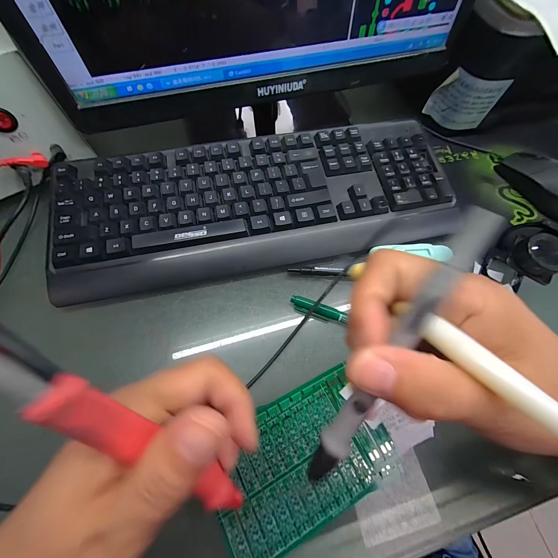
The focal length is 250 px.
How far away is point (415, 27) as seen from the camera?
271 mm

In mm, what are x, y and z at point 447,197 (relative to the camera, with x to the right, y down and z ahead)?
(191, -93, 279)

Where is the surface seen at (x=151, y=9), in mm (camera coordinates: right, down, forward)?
(-189, -400, 366)

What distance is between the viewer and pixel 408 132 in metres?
0.31

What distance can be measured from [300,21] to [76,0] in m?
0.37

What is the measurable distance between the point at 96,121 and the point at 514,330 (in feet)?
1.24

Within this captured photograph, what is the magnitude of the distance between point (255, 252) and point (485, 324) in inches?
7.91

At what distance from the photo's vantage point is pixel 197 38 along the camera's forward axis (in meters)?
0.41

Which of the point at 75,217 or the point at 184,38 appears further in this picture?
the point at 184,38

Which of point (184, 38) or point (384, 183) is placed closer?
point (384, 183)

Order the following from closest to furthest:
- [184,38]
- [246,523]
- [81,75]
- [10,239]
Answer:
[246,523] < [81,75] < [10,239] < [184,38]

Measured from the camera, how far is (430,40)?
11.24 inches

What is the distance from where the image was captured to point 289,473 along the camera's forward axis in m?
0.17

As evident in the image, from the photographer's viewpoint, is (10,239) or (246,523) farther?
(10,239)

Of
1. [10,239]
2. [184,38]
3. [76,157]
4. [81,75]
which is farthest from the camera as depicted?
[184,38]

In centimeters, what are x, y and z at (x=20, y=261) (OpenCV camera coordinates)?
(-28.3, -2.0, 26.9)

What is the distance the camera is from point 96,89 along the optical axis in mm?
237

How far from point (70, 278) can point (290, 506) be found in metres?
0.27

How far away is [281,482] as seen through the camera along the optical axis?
163 mm

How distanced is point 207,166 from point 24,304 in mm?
248

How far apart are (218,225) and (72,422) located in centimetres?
20.6

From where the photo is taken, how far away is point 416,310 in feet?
0.32

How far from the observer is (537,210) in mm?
312
